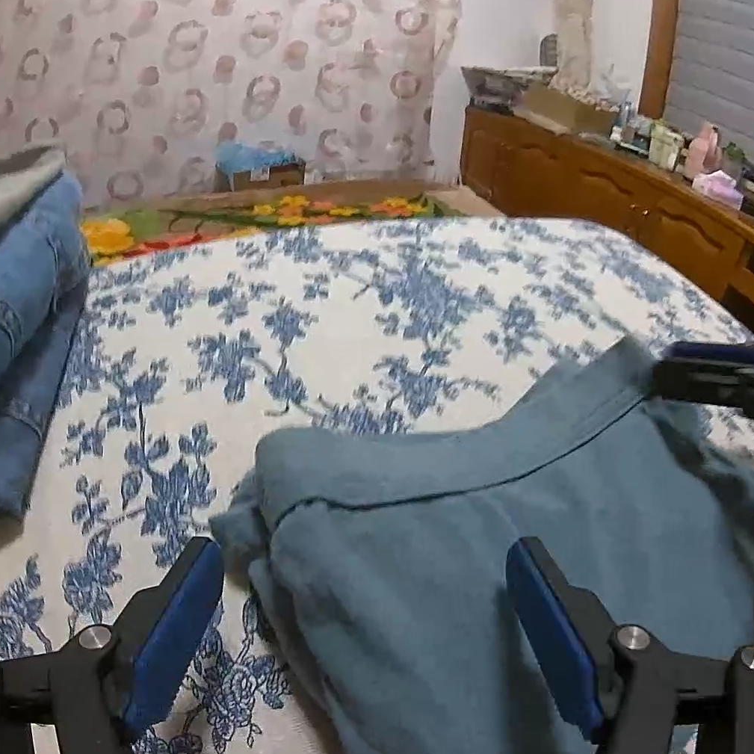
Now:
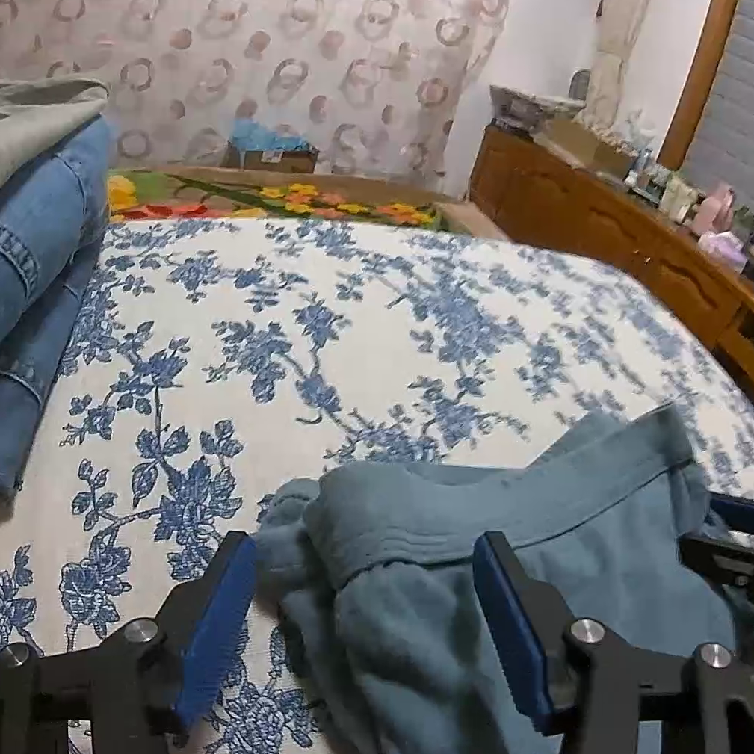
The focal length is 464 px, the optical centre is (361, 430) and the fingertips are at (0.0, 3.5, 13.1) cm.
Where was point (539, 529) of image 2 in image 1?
[495, 474]
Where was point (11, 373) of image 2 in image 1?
[8, 410]
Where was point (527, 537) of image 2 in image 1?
[481, 482]
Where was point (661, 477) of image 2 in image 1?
[634, 411]
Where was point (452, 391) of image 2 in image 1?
[417, 365]
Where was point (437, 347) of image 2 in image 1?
[403, 326]
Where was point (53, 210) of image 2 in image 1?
[25, 267]
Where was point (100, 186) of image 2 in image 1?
[71, 238]
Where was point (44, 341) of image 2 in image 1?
[38, 380]
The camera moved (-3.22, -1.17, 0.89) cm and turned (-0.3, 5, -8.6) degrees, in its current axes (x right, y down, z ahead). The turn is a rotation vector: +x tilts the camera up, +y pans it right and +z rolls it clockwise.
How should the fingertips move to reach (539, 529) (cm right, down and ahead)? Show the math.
Same point in image 1: (495, 474)
Lens distortion: too large to triangulate
Depth by eye ~ 15.0 cm
Right of the camera ~ 6.1 cm
Down from the camera ~ 3.4 cm
From the fingertips = (right, down, depth) - fingertips = (6.1, 3.4, 15.0) - (0.0, 3.5, 13.1) = (6.1, -0.1, 1.9) cm
Would closing now pinch that exact spot? no
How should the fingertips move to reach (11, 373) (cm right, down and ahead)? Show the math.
Same point in image 1: (8, 410)
Lens distortion: too large to triangulate
Depth by eye ~ 13.6 cm
Right of the camera ~ -13.1 cm
Down from the camera ~ -2.2 cm
From the fingertips = (right, down, depth) - fingertips = (-13.1, -2.2, 13.6) - (0.0, 3.5, 13.1) = (-13.1, -5.7, 0.5) cm
Would closing now pinch that exact spot? no
